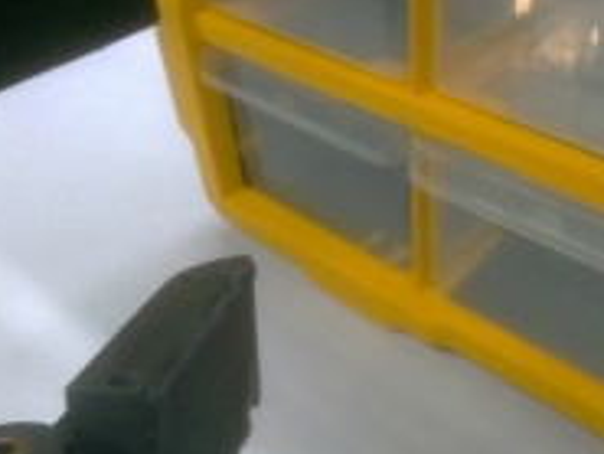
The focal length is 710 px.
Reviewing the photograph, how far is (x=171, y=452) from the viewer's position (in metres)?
0.07

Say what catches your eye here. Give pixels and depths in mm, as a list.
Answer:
- organizer (566, 191): 213 mm

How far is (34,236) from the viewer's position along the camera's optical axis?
404mm

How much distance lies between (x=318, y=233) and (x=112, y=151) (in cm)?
17.6

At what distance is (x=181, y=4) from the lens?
315 mm

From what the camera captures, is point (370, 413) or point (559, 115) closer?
point (559, 115)

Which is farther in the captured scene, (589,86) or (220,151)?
(220,151)

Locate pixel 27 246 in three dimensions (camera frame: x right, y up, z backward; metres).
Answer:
(-0.141, -0.011, -0.398)

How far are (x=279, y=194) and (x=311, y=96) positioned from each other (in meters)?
0.08

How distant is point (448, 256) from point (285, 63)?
101mm

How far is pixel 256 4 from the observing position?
294mm

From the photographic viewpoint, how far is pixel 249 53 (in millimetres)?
301

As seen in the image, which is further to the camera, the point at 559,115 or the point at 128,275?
the point at 128,275

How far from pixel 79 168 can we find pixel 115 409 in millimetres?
398

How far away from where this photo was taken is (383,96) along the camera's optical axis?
254 millimetres

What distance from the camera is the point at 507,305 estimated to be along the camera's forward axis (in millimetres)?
273

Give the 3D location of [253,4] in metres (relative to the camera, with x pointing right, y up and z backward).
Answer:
(-0.018, 0.089, -0.295)

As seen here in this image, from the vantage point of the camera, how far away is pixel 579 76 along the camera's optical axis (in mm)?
202
